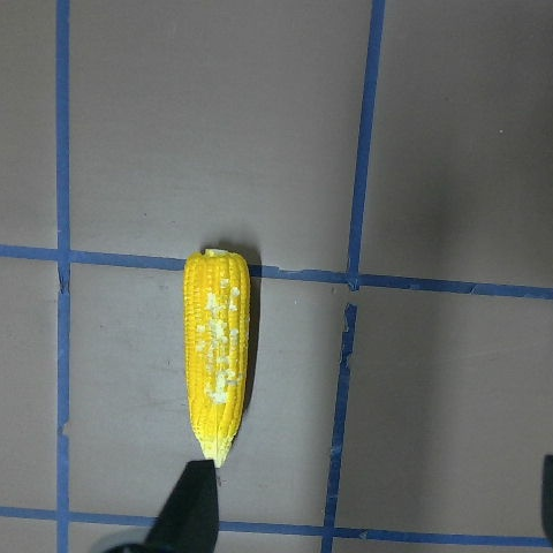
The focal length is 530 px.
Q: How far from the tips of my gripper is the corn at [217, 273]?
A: 26.5 centimetres.
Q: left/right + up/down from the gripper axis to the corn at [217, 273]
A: 10.1 centimetres to the left, then 3.4 centimetres up.
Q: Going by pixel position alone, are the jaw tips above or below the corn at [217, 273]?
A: Below.
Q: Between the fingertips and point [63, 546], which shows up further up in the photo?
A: The fingertips.
